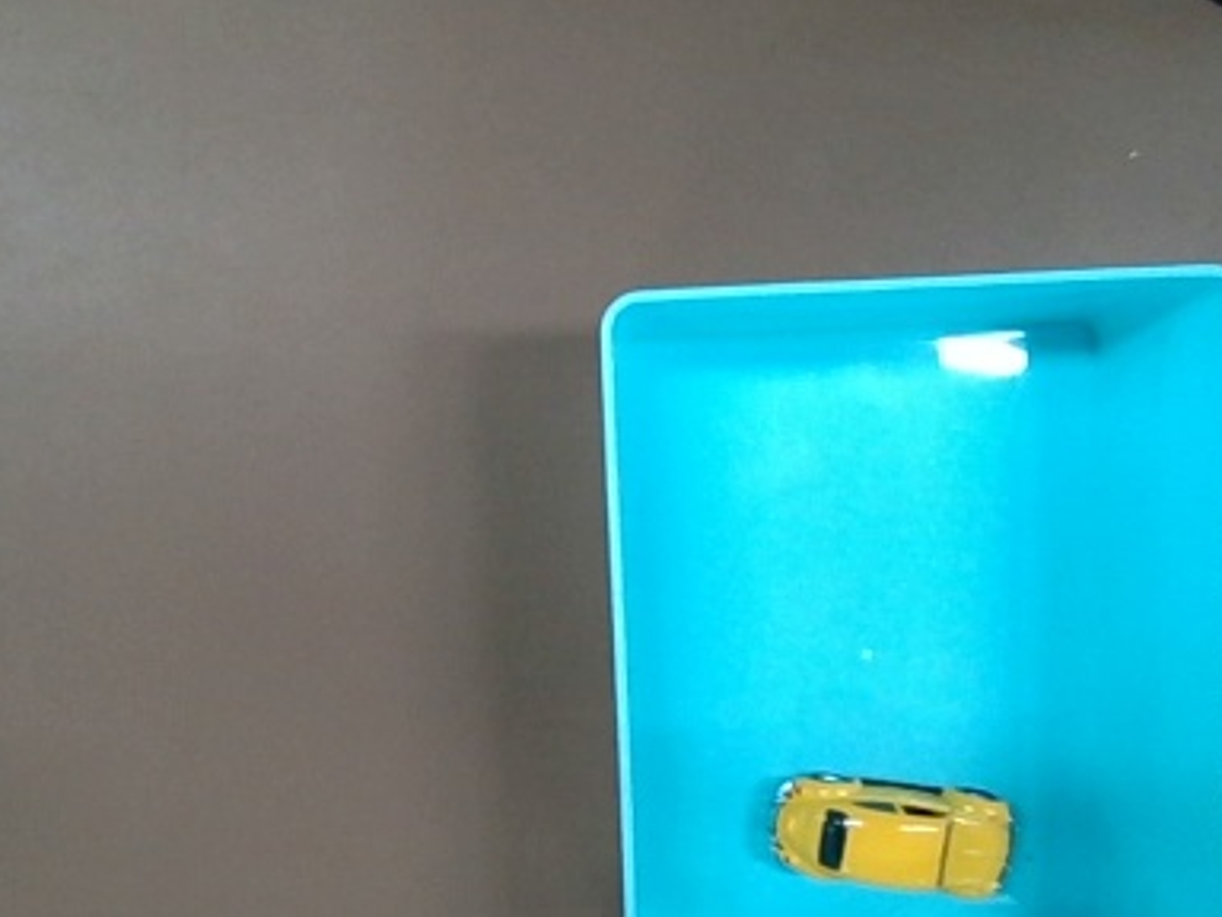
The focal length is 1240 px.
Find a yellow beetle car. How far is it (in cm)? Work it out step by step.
Pixel: (841, 826)
Edges: (774, 822), (1011, 848)
Size in pixels = sqrt((1011 - 774)^2 + (848 - 822)^2) = 238 px
Real size: about 10.4 cm
Distance from the camera = focal length * real size / size in pixels = 1240 * 10.4 / 238 = 54.2 cm
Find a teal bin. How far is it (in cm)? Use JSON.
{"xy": [934, 514], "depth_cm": 54.9}
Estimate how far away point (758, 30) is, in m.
0.533
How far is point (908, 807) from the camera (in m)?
0.540
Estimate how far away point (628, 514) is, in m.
0.551
